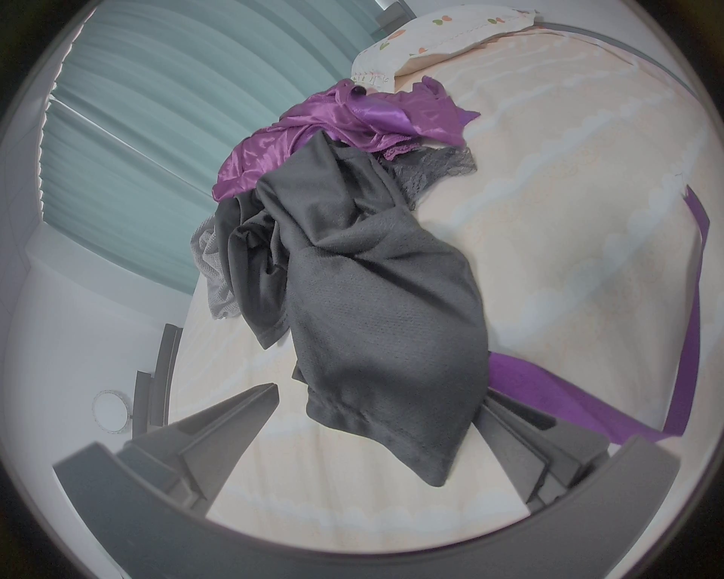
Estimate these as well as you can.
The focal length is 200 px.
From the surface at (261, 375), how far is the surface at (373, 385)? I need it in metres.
0.159 metres
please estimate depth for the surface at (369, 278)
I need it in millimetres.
109 millimetres
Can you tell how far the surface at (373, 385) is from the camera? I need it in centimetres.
9.3 centimetres
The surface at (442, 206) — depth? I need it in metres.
0.127 metres
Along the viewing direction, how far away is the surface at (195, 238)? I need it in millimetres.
242 millimetres
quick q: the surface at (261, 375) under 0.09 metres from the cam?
No
